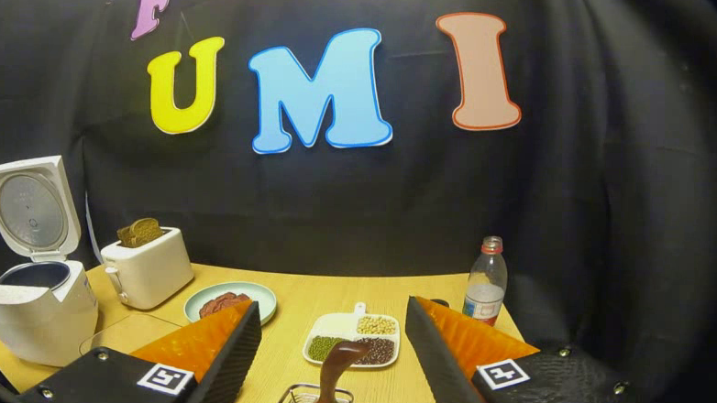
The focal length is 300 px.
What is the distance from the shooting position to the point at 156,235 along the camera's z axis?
1.910 ft

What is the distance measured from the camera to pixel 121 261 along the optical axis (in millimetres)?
457

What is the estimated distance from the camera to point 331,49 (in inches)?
22.59

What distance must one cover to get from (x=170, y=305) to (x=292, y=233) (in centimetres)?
36.4

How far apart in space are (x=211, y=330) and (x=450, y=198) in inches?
22.65

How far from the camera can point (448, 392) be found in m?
0.08

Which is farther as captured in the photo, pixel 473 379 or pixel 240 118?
pixel 240 118

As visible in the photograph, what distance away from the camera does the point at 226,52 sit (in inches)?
24.90

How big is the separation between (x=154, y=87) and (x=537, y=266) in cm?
122.7

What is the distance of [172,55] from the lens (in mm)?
660

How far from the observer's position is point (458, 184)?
60.3cm

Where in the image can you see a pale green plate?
(263,299)

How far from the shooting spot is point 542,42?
1.548 feet

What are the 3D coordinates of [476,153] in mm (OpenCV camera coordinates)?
(249, -110, 576)

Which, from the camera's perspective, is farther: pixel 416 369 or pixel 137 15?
pixel 137 15

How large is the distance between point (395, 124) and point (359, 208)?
223 mm

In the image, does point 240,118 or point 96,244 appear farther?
point 96,244

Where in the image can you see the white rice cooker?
(35, 308)

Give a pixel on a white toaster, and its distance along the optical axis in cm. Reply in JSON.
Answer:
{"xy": [149, 268], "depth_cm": 51.9}

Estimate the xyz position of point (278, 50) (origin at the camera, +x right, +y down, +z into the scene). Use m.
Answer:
(-0.186, -0.410, 0.601)

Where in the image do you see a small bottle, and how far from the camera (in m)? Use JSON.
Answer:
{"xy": [486, 285], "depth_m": 0.374}
